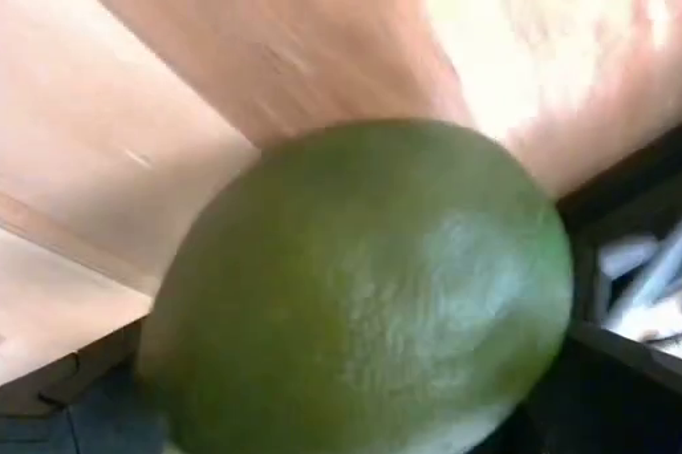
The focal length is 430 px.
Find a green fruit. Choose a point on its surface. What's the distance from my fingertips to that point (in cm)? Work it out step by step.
Where the fingertips would meet: pixel (354, 311), depth: about 10.9 cm
Green fruit: pixel (352, 336), depth: about 6.4 cm
Ahead = object depth - fingertip depth = 6.4 - 10.9 = -4.5 cm
Right of the fingertips: about -0.5 cm
Down from the fingertips: about -0.4 cm
Straight-line distance = sqrt(ahead^2 + right^2 + down^2) = sqrt((-4.5)^2 + (-0.5)^2 + (-0.4)^2) = 4.5 cm
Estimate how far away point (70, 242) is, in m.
0.099
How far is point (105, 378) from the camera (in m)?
0.067
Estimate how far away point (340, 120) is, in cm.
9.3
